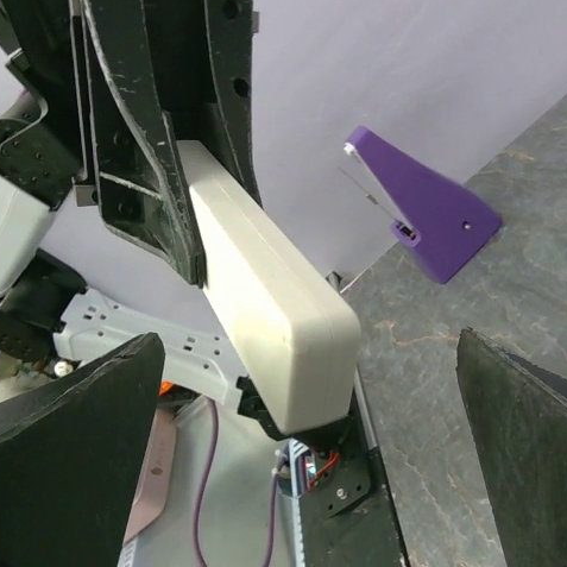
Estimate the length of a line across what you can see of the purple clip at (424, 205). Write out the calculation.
Physical span ≈ 20.6 cm
Opposite edges: (352, 134), (474, 255)
Span in pixels = sqrt((474 - 352)^2 + (255 - 134)^2) = 172 px
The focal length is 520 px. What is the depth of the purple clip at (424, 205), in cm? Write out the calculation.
Distance from the camera = focal length * physical span / span in pixels = 520 * 20.6 / 172 = 62.3 cm
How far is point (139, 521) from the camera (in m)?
0.795
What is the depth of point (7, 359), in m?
0.651
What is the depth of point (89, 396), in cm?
10.1
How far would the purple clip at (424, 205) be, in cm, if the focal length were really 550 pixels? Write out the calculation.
Distance from the camera = focal length * physical span / span in pixels = 550 * 20.6 / 172 = 65.9 cm
